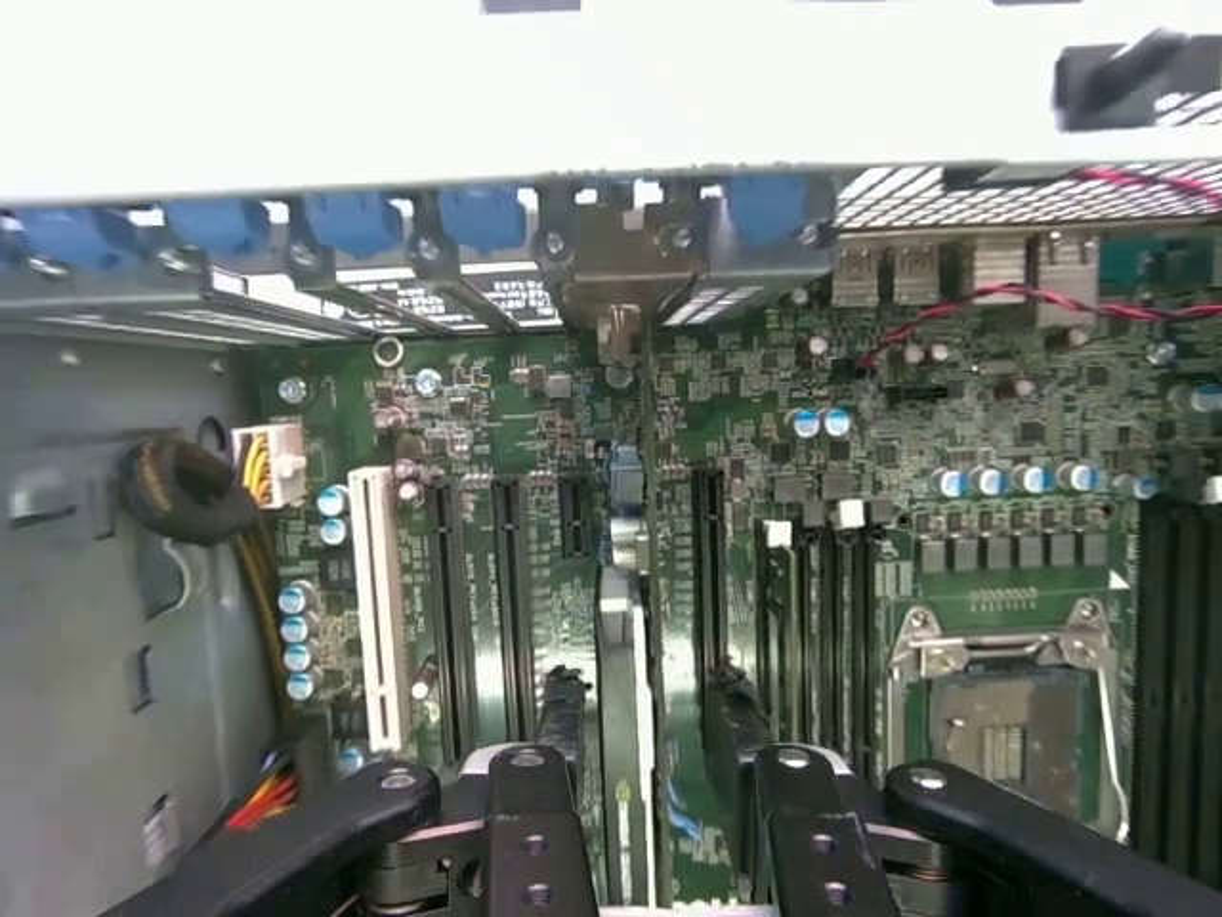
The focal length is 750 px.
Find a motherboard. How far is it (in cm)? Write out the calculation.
Position in the image: (846, 514)
Edge pixels: (287, 649), (1140, 519)
Size in the image = √((1140 - 287)² + (649 - 519)²) = 863 px
Physical size ≈ 27.2 cm
Depth = focal length · physical size / size in the image = 750 · 27.2 / 863 = 23.6 cm
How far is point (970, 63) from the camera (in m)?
0.080
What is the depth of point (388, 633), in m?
0.226
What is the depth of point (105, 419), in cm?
16.9
